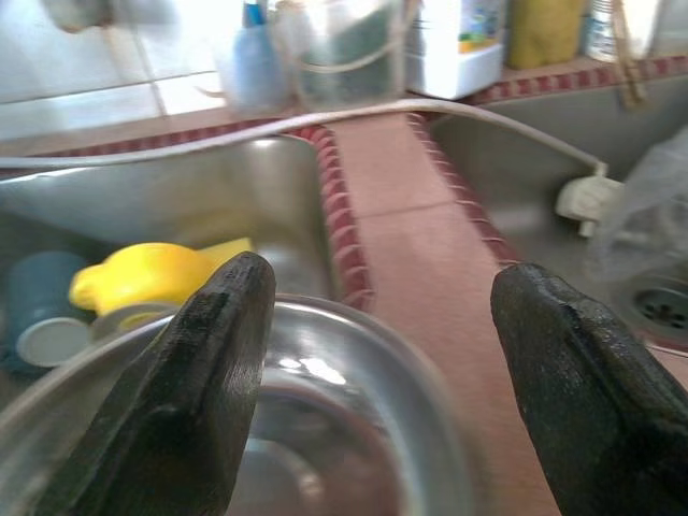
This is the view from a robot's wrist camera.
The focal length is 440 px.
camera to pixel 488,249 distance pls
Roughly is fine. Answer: 8 inches
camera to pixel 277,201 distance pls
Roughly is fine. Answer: 17 inches
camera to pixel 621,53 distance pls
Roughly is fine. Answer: 16 inches
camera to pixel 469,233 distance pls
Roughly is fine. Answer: 9 inches
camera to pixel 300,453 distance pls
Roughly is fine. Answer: 5 inches
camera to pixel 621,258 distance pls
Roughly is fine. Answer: 16 inches
